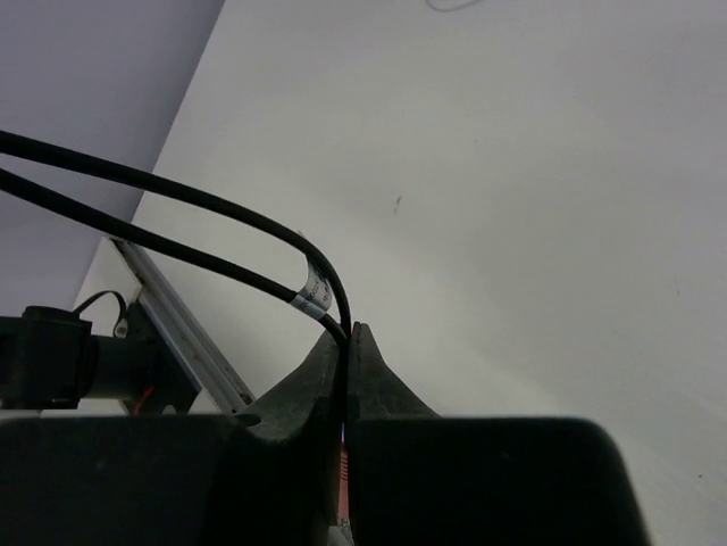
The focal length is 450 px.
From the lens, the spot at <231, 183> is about 0.458 m away.
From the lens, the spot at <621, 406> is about 0.192 m away.
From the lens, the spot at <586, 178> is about 0.223 m away.
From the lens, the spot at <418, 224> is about 0.288 m away.
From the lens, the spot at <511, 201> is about 0.248 m away.
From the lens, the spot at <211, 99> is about 0.530 m away.
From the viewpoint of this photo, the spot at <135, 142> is 0.634 m away.
